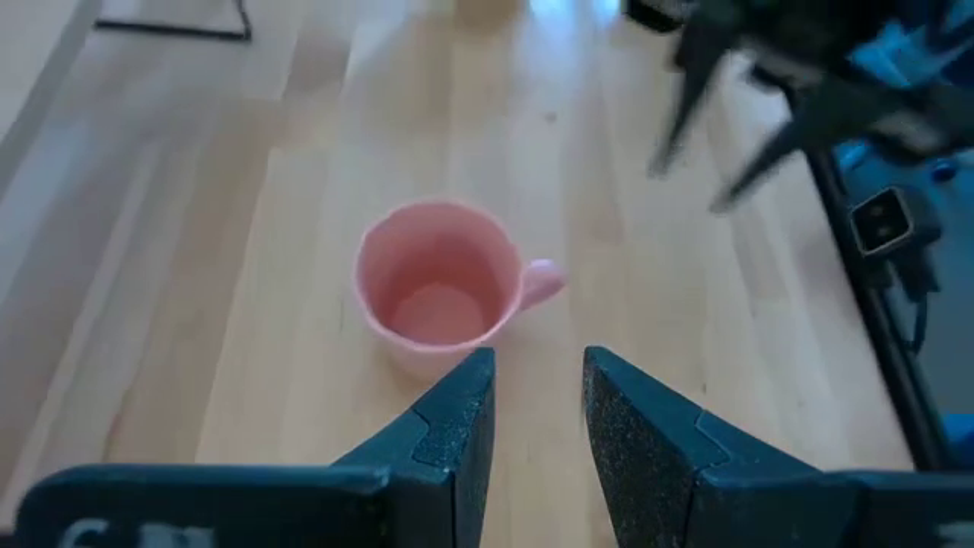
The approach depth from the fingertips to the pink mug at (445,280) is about 23 centimeters.
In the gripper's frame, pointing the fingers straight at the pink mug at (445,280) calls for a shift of 4 centimeters to the left and 7 centimeters down.
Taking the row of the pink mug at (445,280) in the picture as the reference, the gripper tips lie below it.
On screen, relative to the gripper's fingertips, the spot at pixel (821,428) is lower.
